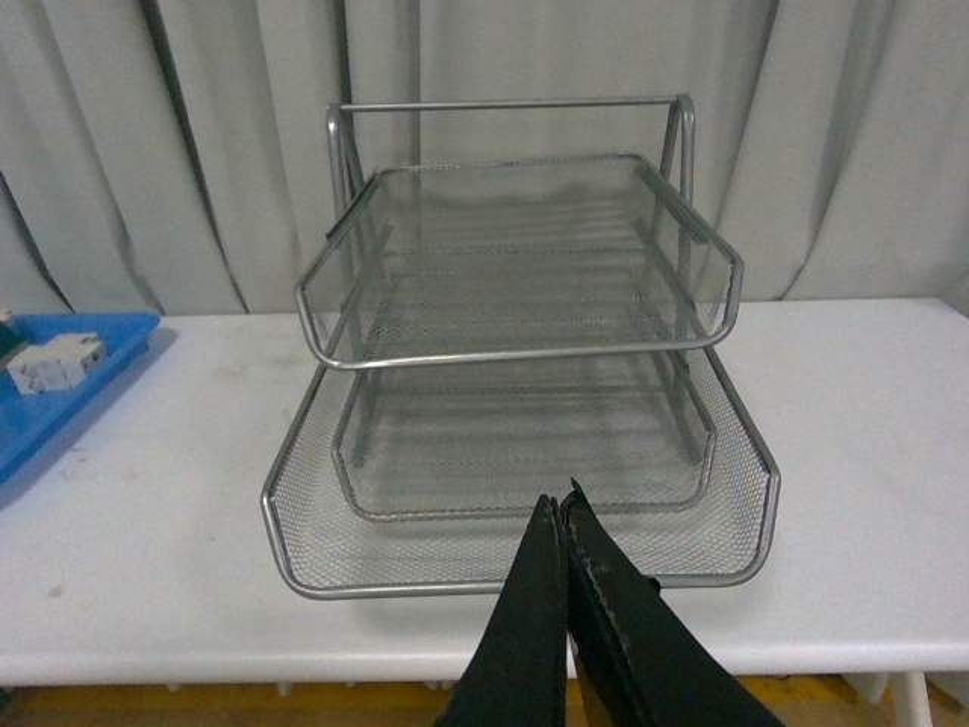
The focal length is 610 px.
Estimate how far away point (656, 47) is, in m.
0.570
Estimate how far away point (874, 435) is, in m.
0.517
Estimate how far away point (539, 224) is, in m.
0.673
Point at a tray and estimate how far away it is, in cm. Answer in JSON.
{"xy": [412, 291], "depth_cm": 64.3}
